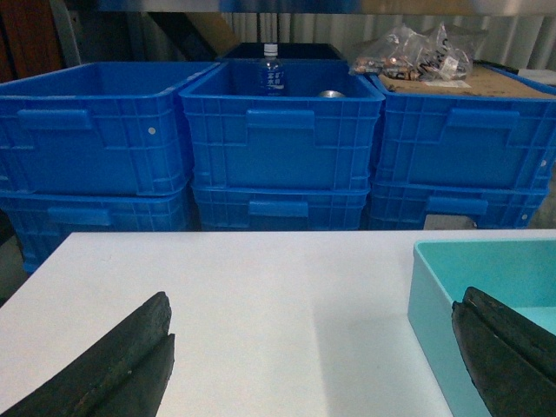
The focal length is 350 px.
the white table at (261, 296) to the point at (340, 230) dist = 24.5 centimetres
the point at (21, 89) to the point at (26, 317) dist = 39.2 centimetres
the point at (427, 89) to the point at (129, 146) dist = 54.3 centimetres
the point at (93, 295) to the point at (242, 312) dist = 20.1 centimetres
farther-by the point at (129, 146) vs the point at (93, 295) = 7.0 centimetres
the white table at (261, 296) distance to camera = 45.7 centimetres
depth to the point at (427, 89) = 66.7 centimetres
